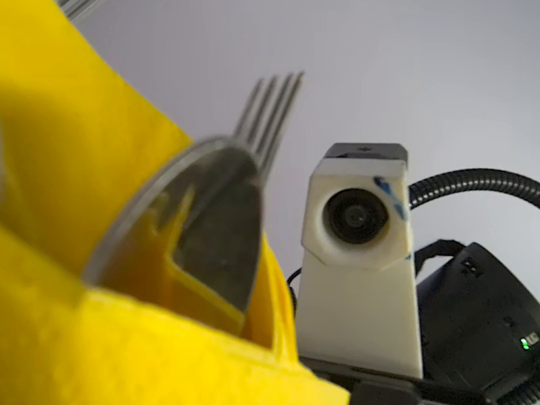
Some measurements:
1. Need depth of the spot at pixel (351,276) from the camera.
The camera sees the spot at pixel (351,276) at a depth of 0.170 metres.
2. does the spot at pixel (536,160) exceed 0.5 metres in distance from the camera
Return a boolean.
True
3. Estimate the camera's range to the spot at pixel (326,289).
In camera coordinates, the spot at pixel (326,289) has a depth of 0.174 metres.
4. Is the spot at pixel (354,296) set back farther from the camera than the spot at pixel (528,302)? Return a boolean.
False
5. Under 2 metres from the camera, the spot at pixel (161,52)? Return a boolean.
True
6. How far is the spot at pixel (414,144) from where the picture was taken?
The distance between the camera and the spot at pixel (414,144) comes out to 0.702 metres.
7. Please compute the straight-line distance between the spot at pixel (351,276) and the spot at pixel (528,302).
The distance from the spot at pixel (351,276) to the spot at pixel (528,302) is 0.108 metres.
